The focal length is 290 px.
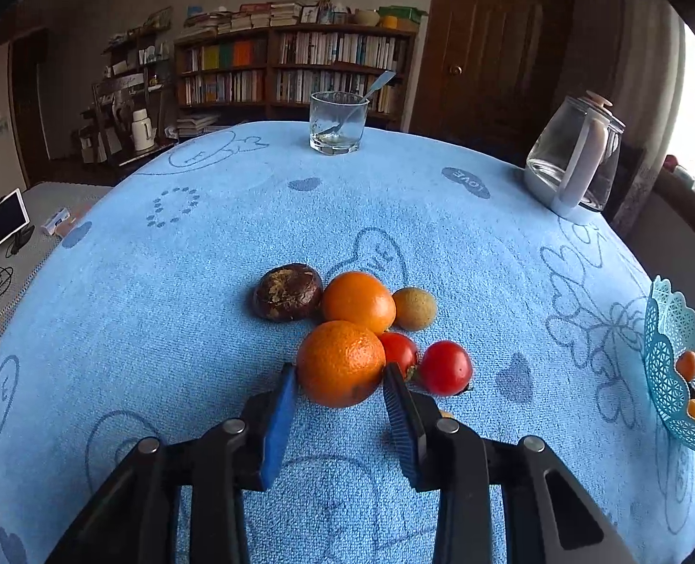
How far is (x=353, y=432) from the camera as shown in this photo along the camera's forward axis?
0.127 metres

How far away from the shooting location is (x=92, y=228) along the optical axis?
191mm

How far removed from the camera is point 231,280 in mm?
182

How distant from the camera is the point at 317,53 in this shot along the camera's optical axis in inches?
51.56

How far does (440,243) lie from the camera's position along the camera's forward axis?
0.237m

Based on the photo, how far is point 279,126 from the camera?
409 millimetres

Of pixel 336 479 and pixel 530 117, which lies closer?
pixel 336 479

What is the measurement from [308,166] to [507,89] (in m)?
1.720

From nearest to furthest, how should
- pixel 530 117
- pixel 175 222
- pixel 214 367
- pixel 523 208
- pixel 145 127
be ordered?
pixel 214 367
pixel 175 222
pixel 523 208
pixel 145 127
pixel 530 117

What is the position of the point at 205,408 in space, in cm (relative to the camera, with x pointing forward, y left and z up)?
(12.3, 7.0, -6.2)

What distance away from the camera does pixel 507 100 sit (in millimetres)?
1312

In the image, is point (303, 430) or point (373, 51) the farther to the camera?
point (373, 51)

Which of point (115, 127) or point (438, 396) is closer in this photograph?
point (438, 396)

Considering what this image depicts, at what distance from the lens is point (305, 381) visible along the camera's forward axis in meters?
0.111

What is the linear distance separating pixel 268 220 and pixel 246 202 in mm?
36

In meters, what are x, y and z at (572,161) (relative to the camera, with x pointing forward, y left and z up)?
(0.274, -0.293, 0.161)

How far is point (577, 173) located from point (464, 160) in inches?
7.14

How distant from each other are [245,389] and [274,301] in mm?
49

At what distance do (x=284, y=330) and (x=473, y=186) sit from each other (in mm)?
305

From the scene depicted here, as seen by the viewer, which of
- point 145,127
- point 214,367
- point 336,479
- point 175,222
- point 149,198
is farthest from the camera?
point 145,127

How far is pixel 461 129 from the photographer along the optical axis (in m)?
1.538

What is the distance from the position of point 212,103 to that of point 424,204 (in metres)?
2.062

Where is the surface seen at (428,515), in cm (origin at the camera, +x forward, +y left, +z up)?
(9.9, -3.8, -10.6)
